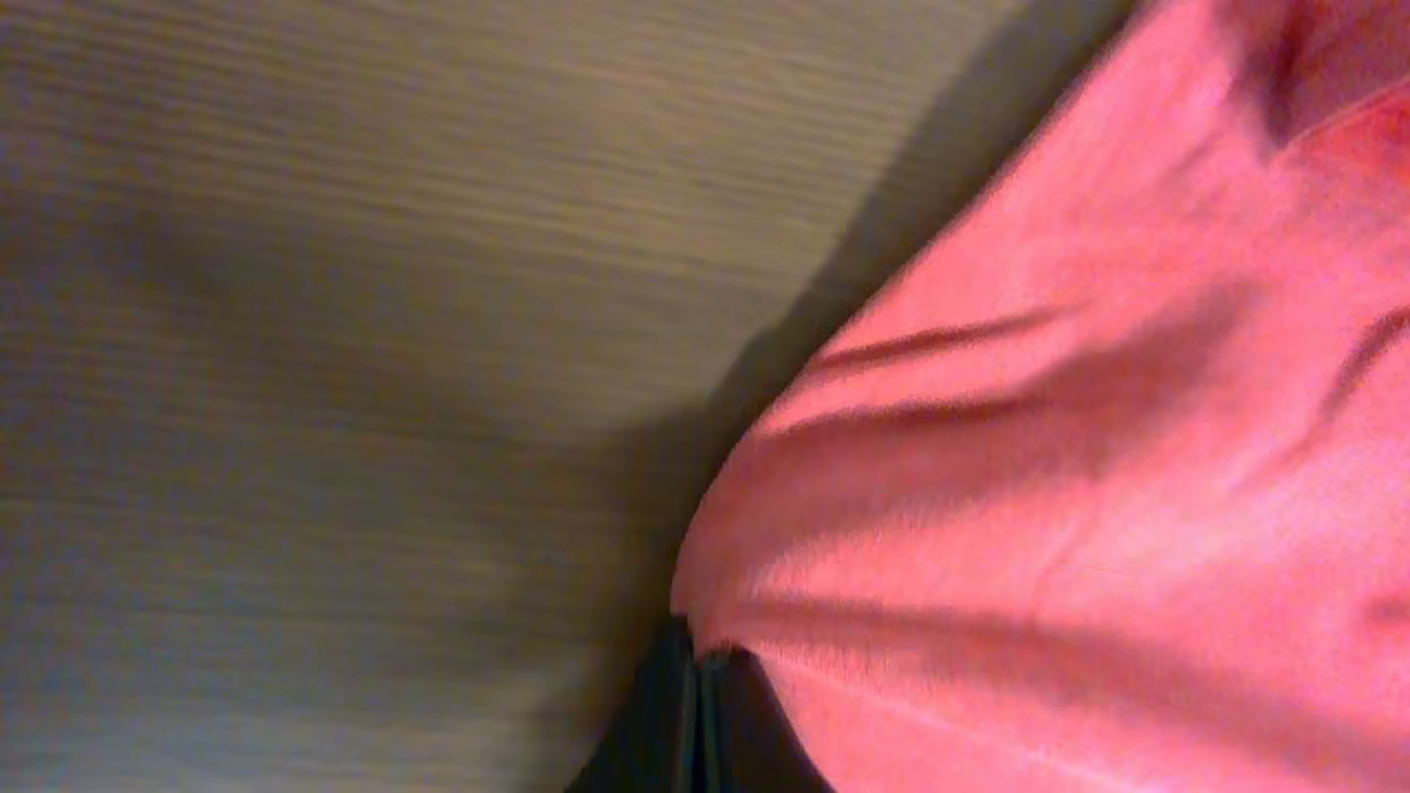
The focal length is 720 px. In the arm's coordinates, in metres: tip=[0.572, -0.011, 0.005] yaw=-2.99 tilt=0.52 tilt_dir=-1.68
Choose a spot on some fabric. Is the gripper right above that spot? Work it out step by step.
Fabric: pixel (1045, 551)
Going straight down, the gripper lands at: (688, 624)
Gap right in the picture ≈ 0.057 m
Gap up in the picture ≈ 0.009 m
Picture right, in the arm's axes = (cos(yaw), sin(yaw)) = (cos(-2.99), sin(-2.99)) = (-0.989, -0.151)
Picture up, in the arm's axes = (-sin(yaw), cos(yaw)) = (0.151, -0.989)
Move = gap right · picture right + gap up · picture up = 0.057 · (-0.989, -0.151) + 0.009 · (0.151, -0.989) = (-0.055, -0.018) m
Target = tip + move = (0.572, -0.011) + (-0.055, -0.018) = (0.517, -0.029) m
Distance to move = √((-0.055)² + (-0.018)²) = 0.058 m
Lined up (within 0.02 m)? 0.058 ≥ 0.02, so no
